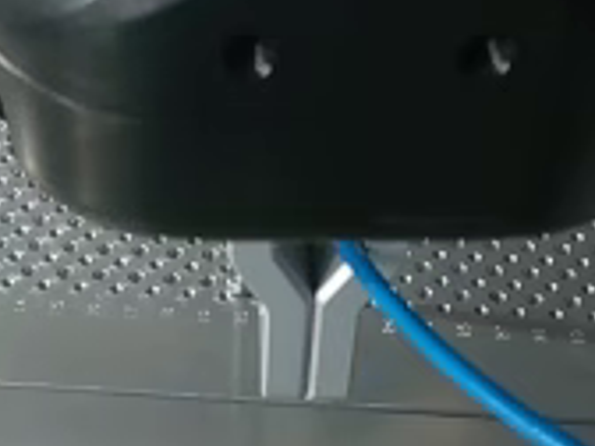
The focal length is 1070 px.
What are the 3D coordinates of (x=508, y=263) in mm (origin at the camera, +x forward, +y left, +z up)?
(618, -119, -24)

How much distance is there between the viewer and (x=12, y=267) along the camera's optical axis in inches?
23.24

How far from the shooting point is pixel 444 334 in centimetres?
57.8

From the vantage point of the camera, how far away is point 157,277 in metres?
0.592

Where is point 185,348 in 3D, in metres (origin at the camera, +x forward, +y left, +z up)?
(0.558, 0.058, -0.066)

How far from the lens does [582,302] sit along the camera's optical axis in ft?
1.967

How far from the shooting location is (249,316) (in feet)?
1.891

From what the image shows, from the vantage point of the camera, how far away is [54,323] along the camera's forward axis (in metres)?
0.563

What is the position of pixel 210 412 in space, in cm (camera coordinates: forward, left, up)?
(53.0, 4.3, -9.5)

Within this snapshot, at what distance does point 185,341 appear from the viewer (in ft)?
1.842

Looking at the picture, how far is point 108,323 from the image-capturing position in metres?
0.566

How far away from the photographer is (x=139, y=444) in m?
0.513

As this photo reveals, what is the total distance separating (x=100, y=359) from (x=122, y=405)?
32 millimetres
